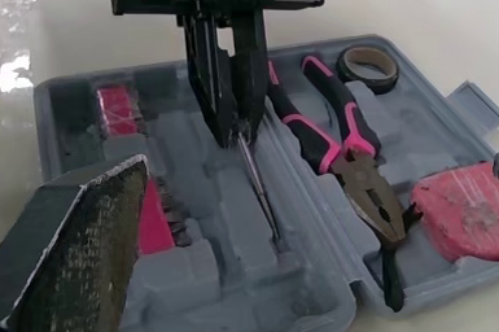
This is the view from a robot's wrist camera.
The tape roll has a width of 0.041 m.
The distance separating the tool case located at (x=235, y=302) and the screwdriver located at (x=257, y=184) is roughly 0.065 m.
Between the tape roll and the screwdriver, the one that comes first in depth is the screwdriver.
The tool case sits 0.227 m from the camera.
